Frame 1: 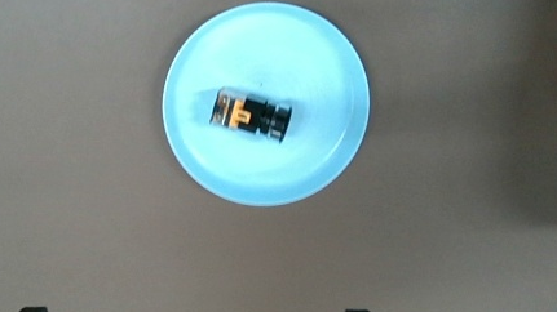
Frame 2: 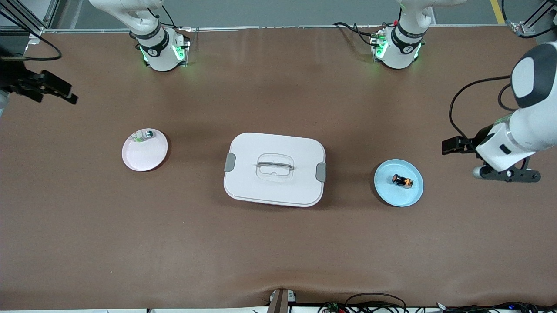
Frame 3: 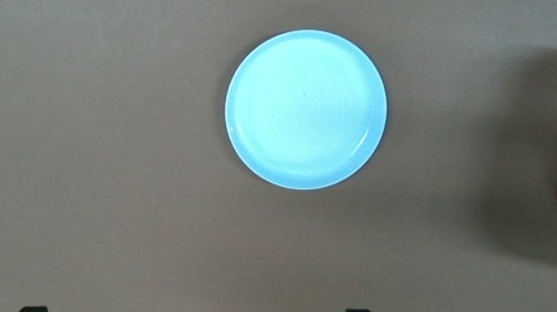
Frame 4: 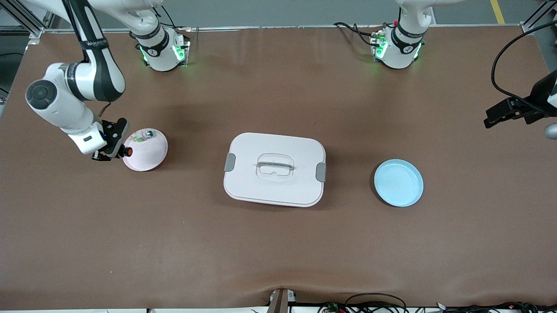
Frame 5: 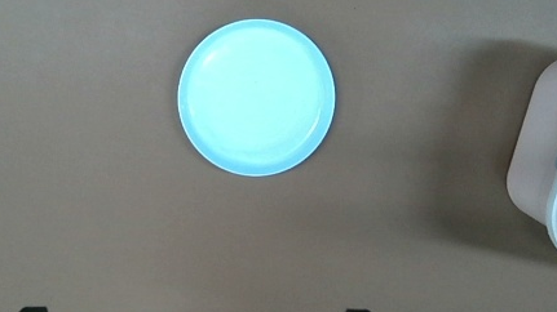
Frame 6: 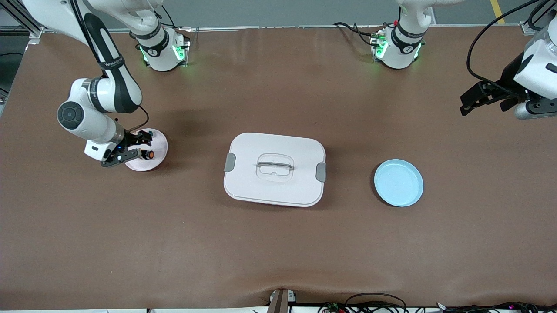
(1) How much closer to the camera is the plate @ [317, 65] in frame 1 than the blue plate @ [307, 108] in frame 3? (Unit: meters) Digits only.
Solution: 0.140
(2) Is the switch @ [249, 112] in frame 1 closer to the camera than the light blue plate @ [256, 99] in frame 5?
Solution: yes
